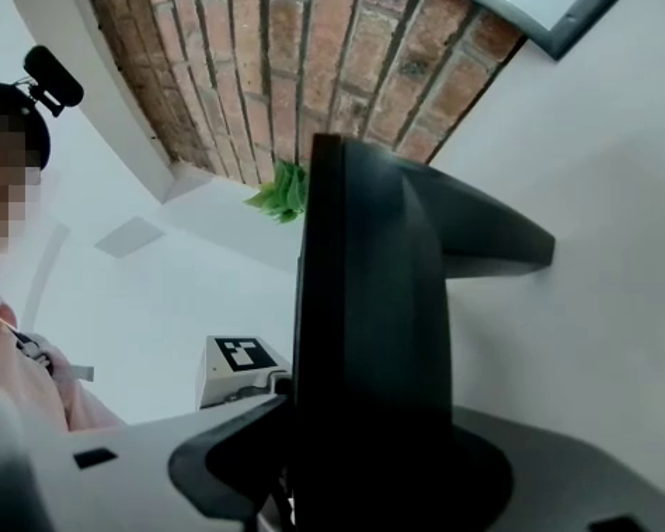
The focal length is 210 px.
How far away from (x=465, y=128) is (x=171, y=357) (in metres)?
0.854

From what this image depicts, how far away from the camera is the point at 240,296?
54.1cm

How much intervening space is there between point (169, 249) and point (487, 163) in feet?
2.747

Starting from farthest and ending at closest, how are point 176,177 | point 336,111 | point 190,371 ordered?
point 176,177, point 190,371, point 336,111

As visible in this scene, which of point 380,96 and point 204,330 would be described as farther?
point 204,330

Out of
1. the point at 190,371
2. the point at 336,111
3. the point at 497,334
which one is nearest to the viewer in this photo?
the point at 497,334

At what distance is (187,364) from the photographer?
51.4 centimetres

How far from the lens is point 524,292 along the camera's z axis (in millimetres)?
107

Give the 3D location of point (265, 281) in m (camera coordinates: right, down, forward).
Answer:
(-0.178, 0.039, 0.550)

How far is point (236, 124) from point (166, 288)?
532 millimetres

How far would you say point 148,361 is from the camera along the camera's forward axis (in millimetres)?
520

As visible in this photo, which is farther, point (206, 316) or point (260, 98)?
point (206, 316)

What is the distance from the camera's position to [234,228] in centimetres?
56.9

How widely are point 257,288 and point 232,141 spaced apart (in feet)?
1.222

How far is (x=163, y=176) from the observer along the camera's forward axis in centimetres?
53.4

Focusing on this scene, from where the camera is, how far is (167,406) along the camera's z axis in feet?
1.565

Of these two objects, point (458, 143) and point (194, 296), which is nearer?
point (458, 143)

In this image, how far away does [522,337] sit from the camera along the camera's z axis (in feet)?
0.318

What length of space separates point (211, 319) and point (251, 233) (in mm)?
264

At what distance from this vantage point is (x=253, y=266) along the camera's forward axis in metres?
0.562

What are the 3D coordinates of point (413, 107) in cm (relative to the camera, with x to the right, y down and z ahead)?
(11.0, -22.4, 25.3)

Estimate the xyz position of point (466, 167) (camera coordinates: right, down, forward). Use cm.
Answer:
(15.0, -11.4, 20.8)

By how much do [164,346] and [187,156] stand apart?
58.8 centimetres
